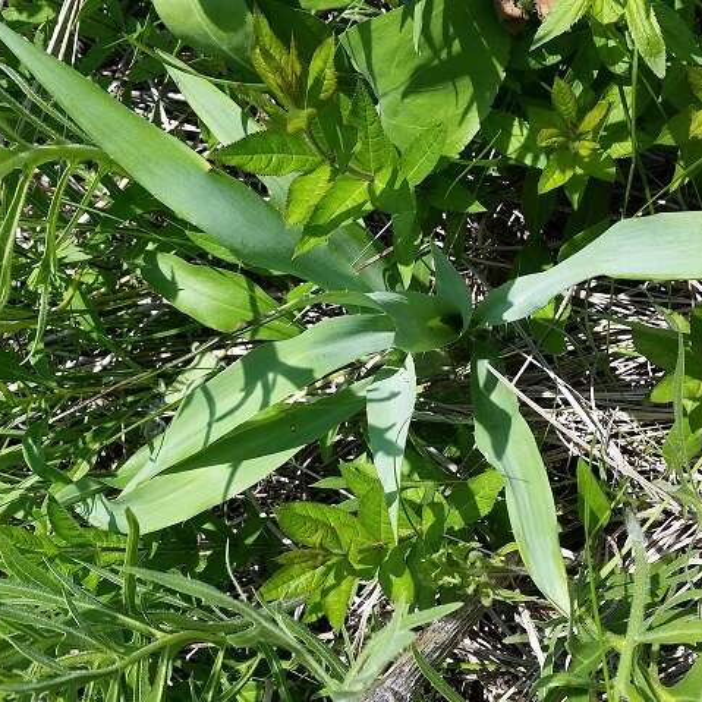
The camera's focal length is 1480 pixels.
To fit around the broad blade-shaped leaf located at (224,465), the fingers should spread 26 millimeters.
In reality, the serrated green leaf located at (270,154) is 19 millimeters wide.
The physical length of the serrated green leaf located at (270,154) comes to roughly 46 millimeters.
